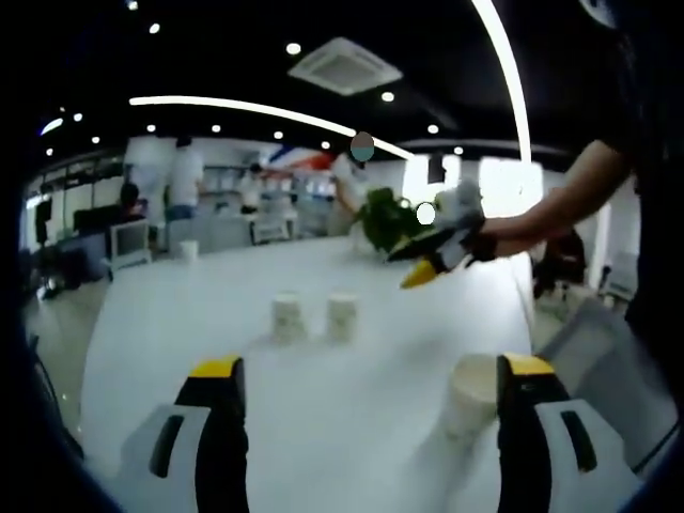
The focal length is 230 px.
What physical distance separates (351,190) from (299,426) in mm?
1627

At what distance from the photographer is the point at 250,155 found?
4181 millimetres

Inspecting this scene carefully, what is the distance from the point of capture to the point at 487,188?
14.799 ft

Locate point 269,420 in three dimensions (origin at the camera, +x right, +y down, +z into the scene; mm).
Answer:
(-117, 189, 205)

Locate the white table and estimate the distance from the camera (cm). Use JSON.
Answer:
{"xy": [321, 428], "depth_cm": 20.9}

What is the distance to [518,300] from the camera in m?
0.612

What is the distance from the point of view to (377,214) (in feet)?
2.832

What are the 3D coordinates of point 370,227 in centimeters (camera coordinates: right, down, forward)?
(1.2, -14.2, 90.5)

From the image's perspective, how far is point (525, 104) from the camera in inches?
87.31

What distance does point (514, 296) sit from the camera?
0.649m

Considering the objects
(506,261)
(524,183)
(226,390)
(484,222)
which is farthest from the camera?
(524,183)

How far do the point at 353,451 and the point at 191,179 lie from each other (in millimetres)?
2454

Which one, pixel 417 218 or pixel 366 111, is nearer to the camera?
pixel 417 218

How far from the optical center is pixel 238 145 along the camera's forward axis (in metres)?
3.911

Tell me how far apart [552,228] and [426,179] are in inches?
89.28

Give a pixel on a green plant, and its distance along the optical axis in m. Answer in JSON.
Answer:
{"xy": [385, 219], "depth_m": 0.855}

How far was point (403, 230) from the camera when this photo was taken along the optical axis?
0.862 metres

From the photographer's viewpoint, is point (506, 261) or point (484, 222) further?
point (506, 261)

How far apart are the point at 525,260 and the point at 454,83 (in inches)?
105.16
